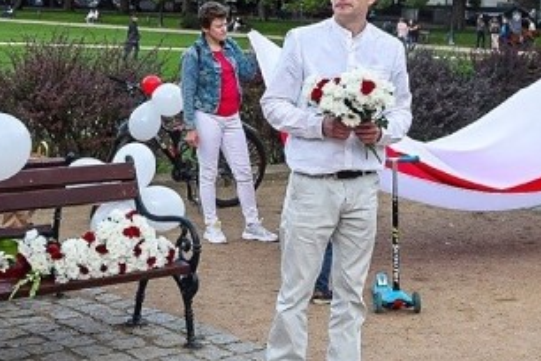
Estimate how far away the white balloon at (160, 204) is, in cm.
644.1
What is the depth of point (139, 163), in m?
7.10
